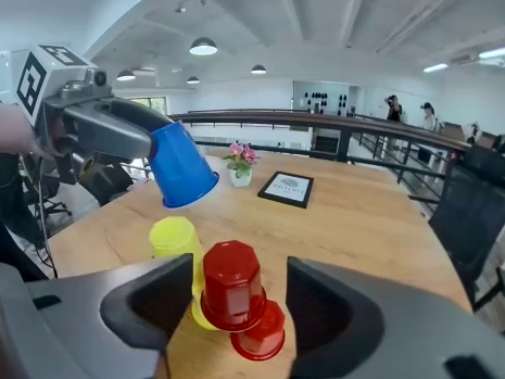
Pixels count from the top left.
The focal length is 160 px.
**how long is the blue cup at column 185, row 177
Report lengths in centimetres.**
8

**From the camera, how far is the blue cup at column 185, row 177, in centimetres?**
15

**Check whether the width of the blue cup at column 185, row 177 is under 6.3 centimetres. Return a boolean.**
True

